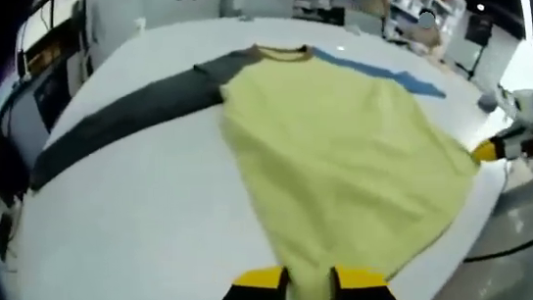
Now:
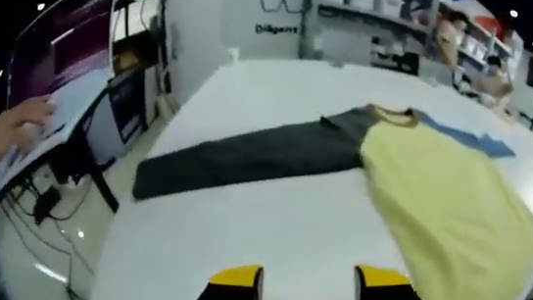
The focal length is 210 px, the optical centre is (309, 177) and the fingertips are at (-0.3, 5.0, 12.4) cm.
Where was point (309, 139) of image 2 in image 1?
[168, 87]
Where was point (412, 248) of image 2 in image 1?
[261, 177]
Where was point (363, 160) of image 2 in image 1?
[222, 95]
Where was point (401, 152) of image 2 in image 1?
[276, 84]
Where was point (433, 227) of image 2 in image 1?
[300, 155]
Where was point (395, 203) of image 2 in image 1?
[248, 135]
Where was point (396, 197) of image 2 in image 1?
[249, 126]
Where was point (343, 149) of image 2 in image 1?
[205, 89]
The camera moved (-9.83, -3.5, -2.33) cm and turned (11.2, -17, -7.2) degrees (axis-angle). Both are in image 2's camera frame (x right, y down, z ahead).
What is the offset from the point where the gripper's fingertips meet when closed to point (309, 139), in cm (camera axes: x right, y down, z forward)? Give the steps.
In image 1: (168, 87)
Lens distortion: too large to triangulate
Depth ≈ 32.1 cm
Right of the camera = (x − centre x) × depth / focal length = (309 − 309) × 32.1 / 210 = 0.0 cm
Down from the camera = (y − centre y) × depth / focal length = (139 − 177) × 32.1 / 210 = -5.8 cm
From the fingertips = (right, down, depth) − fingertips = (0.0, -5.8, 32.1) − (-0.3, 5.0, 12.4) = (0.3, -10.8, 19.7) cm
Between the fingers? no
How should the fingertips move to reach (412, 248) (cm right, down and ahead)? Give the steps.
In image 1: (261, 177)
Lens distortion: too large to triangulate
Depth ≈ 18.7 cm
Right of the camera ≈ 10.7 cm
Down from the camera ≈ 7.3 cm
From the fingertips = (right, down, depth) − fingertips = (10.7, 7.3, 18.7) − (-0.3, 5.0, 12.4) = (11.0, 2.3, 6.3) cm
Between the fingers? no
